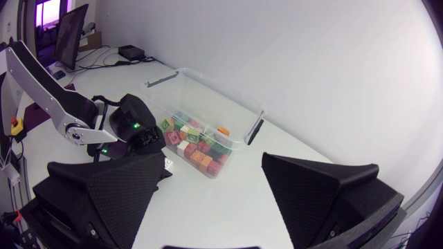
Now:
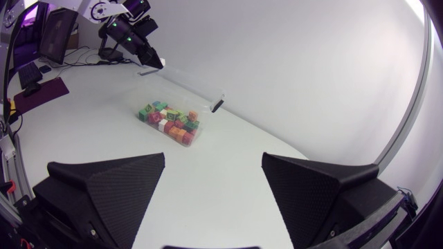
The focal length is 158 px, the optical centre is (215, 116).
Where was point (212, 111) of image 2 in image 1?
[247, 144]
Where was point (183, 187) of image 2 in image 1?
[202, 235]
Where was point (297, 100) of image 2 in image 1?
[349, 111]
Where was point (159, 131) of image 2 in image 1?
[178, 155]
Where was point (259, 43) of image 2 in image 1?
[305, 36]
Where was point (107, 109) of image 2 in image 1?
hidden
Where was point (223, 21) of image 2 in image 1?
[257, 7]
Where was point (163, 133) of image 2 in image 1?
[183, 159]
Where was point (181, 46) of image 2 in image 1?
[208, 40]
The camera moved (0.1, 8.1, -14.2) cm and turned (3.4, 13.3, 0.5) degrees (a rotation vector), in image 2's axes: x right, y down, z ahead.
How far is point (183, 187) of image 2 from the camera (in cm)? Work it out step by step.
In image 1: (202, 235)
Lens distortion: too large to triangulate
Depth by eye ≈ 37.7 cm
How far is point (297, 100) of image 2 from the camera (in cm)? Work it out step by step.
In image 1: (349, 111)
Lens distortion: too large to triangulate
Depth by eye ≈ 67.3 cm
